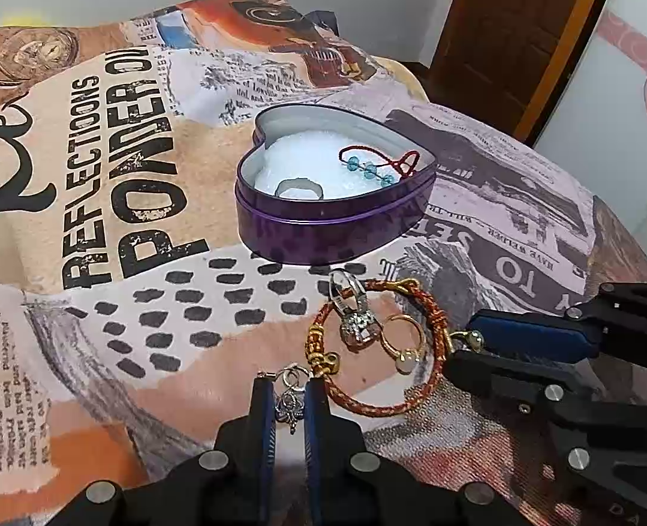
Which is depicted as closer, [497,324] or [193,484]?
[193,484]

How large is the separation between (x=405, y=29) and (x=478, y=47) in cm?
42.1

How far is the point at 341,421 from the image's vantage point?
0.094 meters

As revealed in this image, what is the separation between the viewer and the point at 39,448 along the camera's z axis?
0.231ft

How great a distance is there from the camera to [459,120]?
29.7cm

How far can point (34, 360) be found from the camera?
9.5 centimetres

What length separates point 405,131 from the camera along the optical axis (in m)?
0.258

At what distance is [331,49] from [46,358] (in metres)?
0.468

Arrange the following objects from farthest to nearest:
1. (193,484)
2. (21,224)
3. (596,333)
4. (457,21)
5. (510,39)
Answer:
(457,21) → (510,39) → (21,224) → (596,333) → (193,484)

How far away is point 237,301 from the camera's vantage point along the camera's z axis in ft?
0.480

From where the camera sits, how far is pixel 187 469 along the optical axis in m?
0.068

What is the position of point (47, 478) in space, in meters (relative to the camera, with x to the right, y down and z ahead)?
(-0.072, 0.055, 0.064)

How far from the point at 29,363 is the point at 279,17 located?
0.688 m

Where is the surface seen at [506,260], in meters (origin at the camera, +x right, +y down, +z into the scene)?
(0.098, -0.003, 0.180)

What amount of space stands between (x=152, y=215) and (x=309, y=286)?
0.089 metres

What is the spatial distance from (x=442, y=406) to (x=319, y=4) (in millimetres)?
1762

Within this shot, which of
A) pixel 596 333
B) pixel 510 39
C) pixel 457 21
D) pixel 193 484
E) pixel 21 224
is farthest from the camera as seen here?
pixel 457 21

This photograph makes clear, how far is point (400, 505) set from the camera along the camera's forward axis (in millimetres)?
61

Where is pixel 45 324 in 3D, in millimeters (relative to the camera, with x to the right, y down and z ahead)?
(-106, 21, 110)

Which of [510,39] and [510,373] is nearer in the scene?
[510,373]

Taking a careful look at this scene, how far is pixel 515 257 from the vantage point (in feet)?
0.599

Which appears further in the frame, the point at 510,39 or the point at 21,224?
the point at 510,39

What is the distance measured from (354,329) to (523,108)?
6.326 ft
